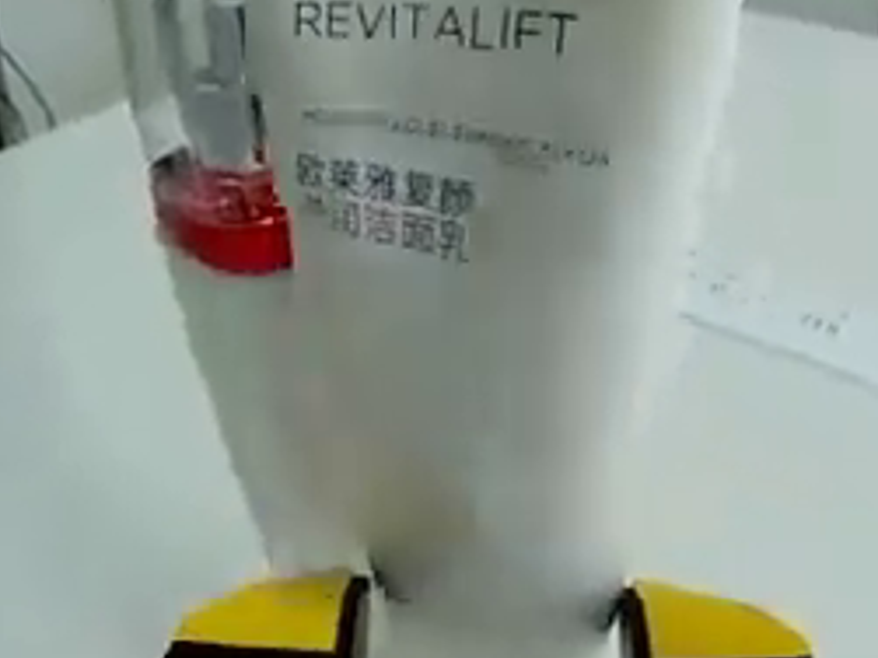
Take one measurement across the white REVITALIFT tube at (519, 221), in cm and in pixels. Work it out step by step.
Real size ≈ 4.6 cm
Endpoints: (281, 182), (688, 250)
Size in pixels = sqrt((688 - 281)^2 + (250 - 182)^2) = 413 px
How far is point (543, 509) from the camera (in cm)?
8.4
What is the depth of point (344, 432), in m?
0.10
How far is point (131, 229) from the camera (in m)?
0.38
